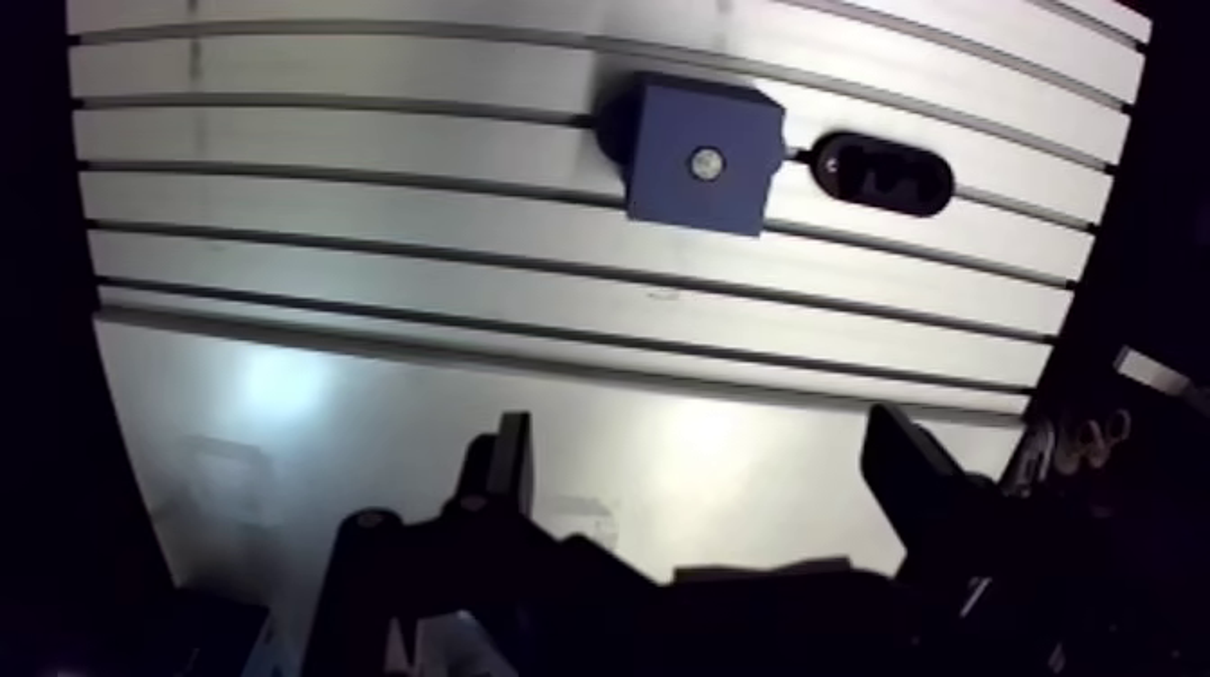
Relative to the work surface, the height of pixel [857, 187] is 2.2 centimeters.
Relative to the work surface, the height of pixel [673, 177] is 7.0 centimeters.
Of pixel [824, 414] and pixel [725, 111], pixel [824, 414] is lower.
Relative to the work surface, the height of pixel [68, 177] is 0.0 centimeters.
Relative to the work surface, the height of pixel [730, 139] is 7.1 centimeters.
